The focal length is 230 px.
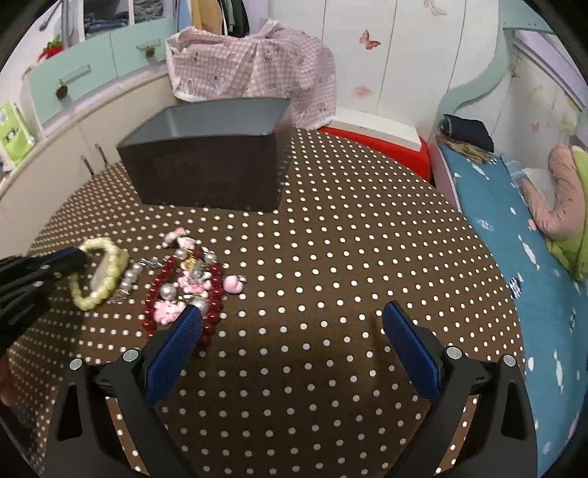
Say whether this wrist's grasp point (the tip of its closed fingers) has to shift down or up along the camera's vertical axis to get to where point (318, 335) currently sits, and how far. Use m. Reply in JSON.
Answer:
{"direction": "down", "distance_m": 0.023}

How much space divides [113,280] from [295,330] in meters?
0.149

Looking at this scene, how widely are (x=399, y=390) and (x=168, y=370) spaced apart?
5.28 inches

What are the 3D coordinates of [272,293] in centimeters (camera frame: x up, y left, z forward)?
(-3.4, 1.2, 15.7)

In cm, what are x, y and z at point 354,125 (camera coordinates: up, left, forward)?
(63.3, -34.2, 105.0)

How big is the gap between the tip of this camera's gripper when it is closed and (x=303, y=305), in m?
0.025

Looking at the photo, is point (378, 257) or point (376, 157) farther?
point (376, 157)

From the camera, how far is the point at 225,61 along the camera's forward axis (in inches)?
22.91

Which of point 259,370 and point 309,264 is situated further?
point 309,264

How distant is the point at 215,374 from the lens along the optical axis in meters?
0.122

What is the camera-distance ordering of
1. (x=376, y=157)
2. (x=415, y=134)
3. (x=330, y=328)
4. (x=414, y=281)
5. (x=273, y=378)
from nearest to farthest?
(x=273, y=378), (x=330, y=328), (x=414, y=281), (x=376, y=157), (x=415, y=134)

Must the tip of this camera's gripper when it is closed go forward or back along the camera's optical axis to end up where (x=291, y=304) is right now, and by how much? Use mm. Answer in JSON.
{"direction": "forward", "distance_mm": 23}

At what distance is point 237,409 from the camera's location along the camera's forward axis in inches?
4.28

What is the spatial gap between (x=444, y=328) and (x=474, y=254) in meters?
0.099

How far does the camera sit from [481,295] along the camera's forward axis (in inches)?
5.89

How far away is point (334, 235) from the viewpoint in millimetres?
189

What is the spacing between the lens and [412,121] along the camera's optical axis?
1.133 meters

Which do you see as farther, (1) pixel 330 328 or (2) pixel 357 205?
(2) pixel 357 205

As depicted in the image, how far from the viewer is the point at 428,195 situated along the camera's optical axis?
0.747ft

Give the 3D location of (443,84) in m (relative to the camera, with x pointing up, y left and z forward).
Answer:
(0.940, -0.901, 0.843)

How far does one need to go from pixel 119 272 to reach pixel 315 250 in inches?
6.53

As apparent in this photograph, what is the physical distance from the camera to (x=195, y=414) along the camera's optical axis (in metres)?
0.103

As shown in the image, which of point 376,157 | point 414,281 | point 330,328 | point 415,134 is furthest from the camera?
point 415,134

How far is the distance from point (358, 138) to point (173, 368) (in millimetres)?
1237

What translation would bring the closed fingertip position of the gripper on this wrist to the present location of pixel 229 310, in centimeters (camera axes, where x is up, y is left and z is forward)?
(-0.9, 4.2, 1.9)

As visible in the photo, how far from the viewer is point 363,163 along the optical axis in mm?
259

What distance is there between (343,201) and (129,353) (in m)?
0.207
